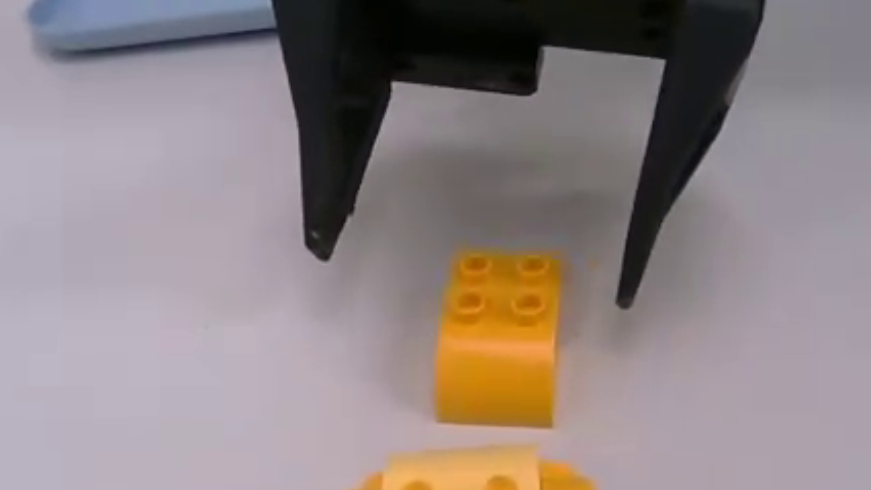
What's the overall length of the block near (495, 356), in millimetres? Number only. Answer: 51
How wide does the hand have to open to take the block near (495, 356), in millimetres? Number only. Answer: 32
How far does the block near (495, 356) lie from the point of view of this shot, in millimetres? Number only. Answer: 211
